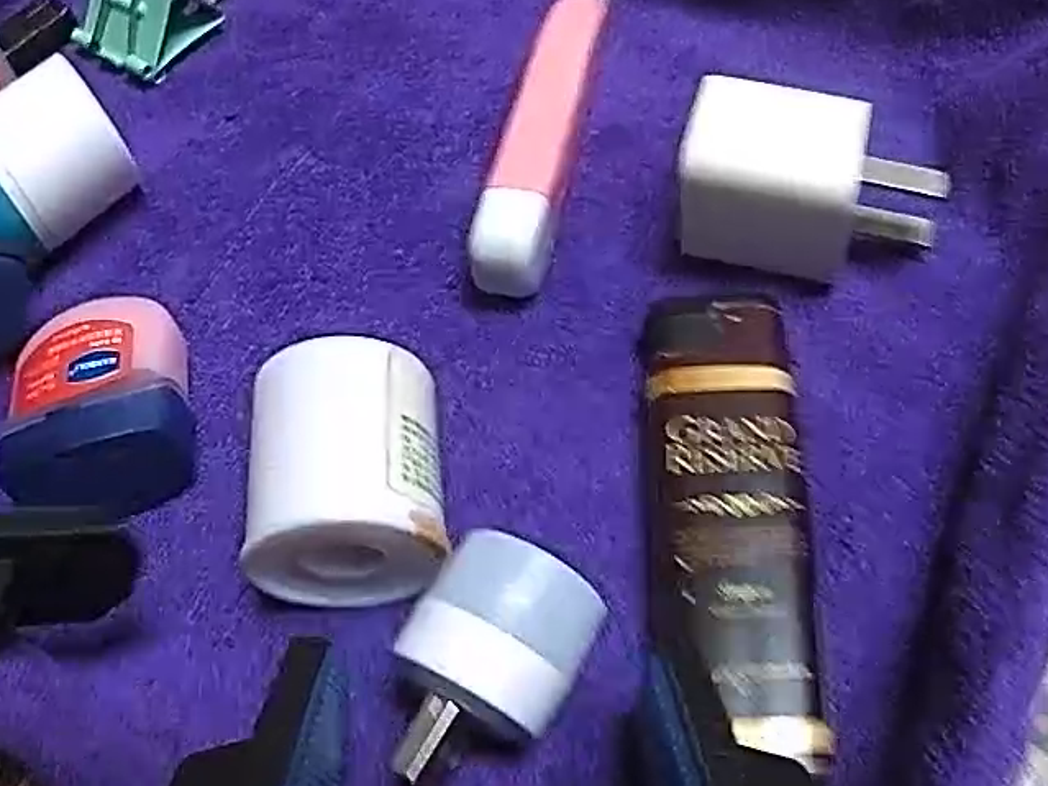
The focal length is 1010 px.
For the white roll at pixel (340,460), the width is one inch.
